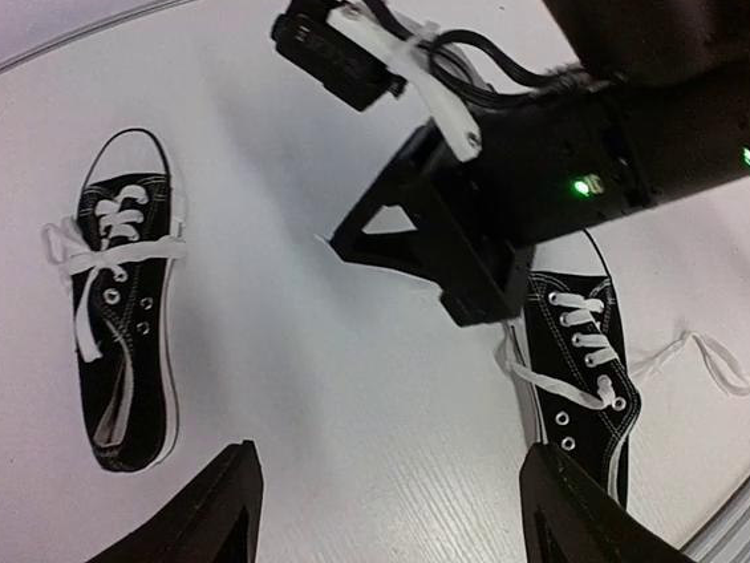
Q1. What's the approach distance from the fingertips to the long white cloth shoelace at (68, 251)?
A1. 13.9 centimetres.

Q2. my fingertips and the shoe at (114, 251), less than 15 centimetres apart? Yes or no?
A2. No.

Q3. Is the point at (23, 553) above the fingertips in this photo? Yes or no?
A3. No.

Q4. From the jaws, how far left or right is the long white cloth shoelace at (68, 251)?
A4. Left by 20.4 centimetres.

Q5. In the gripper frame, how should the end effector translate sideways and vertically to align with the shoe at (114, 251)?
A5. Left by 16.8 centimetres and down by 2.1 centimetres.

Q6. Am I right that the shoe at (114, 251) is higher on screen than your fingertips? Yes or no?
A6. Yes.

